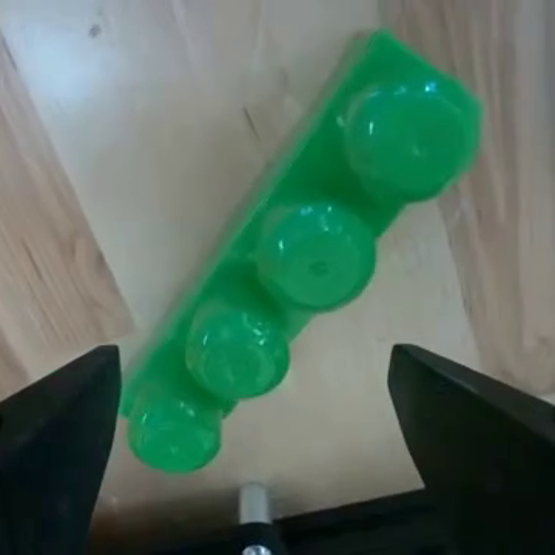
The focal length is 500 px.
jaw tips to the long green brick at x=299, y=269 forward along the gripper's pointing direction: 1.1 centimeters
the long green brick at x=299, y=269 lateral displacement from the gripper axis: right 0.8 centimeters
